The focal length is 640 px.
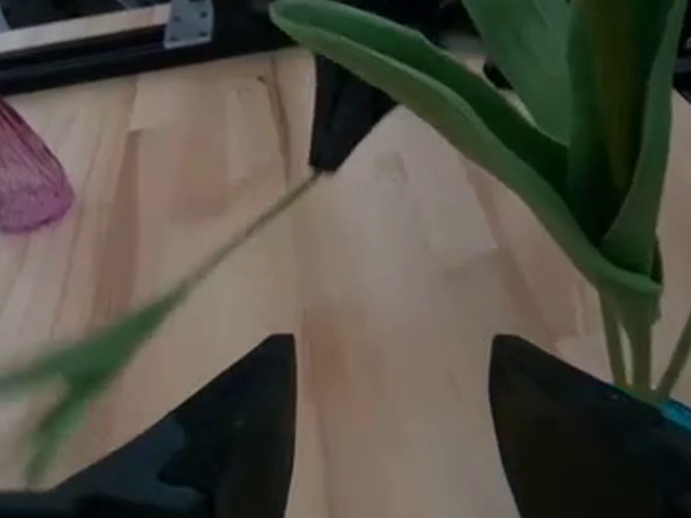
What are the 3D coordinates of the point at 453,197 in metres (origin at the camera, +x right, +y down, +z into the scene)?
(0.079, -0.044, 0.466)

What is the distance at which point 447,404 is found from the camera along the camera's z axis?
1.116ft

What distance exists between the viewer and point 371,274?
417 millimetres

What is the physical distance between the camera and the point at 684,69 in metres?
0.54

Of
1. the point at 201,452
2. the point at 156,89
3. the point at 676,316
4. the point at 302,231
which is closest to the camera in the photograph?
the point at 201,452

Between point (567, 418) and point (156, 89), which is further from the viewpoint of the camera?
point (156, 89)

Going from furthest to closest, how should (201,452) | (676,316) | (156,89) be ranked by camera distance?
(156,89), (676,316), (201,452)

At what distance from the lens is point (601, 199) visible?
14.1 centimetres

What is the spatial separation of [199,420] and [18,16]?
3.08 metres

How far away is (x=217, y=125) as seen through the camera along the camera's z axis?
577 millimetres

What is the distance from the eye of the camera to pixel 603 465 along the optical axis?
7.0 cm

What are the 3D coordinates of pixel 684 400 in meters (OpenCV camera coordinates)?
(0.175, 0.073, 0.327)

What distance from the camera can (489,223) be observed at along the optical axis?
1.450 ft

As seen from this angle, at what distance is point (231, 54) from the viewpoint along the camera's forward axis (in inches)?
26.49

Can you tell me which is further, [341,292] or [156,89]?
[156,89]

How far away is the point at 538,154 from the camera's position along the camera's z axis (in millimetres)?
143

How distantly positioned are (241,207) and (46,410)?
0.20m

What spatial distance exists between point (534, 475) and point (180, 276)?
376mm

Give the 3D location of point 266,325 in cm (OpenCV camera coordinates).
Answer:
(-4.9, 4.1, 39.5)

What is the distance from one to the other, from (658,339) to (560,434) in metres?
0.32

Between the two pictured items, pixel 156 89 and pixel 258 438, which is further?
pixel 156 89

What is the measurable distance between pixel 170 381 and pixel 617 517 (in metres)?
0.34

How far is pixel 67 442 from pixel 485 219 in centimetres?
29.6
